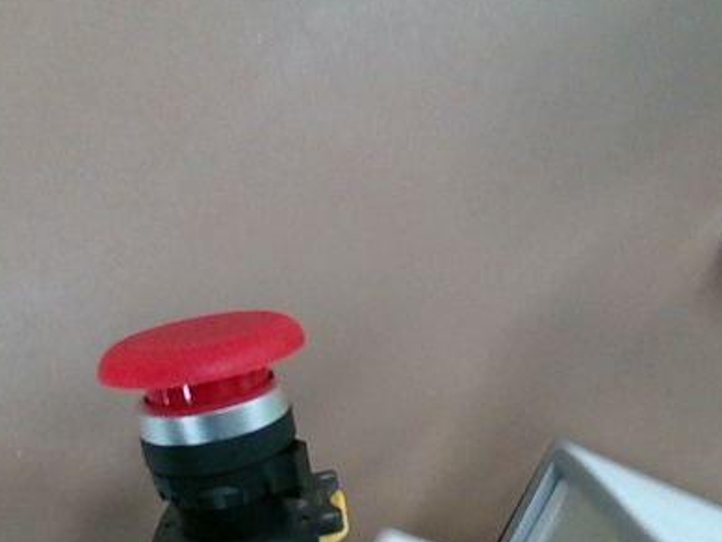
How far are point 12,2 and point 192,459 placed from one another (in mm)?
307

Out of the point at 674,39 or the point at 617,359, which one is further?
the point at 617,359

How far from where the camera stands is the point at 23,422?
1.237 ft

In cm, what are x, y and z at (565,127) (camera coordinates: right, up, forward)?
(10.1, 7.1, 37.3)

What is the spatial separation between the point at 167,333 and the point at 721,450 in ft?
1.201

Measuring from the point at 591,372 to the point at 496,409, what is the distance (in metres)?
0.054

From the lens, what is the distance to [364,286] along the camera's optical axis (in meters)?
0.379

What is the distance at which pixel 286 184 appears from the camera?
367mm

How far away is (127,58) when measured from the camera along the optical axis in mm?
352

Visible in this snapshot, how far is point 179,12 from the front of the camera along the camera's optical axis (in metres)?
0.350

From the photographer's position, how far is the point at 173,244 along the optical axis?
368 millimetres

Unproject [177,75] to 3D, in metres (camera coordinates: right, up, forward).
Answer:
(-0.091, 0.096, 0.355)

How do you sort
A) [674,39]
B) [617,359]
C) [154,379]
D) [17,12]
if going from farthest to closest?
[617,359] → [674,39] → [17,12] → [154,379]

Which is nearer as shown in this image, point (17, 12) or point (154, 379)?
point (154, 379)

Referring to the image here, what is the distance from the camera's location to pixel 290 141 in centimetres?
36.4

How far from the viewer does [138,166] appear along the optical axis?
36.1 cm

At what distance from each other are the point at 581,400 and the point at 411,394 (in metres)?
0.094
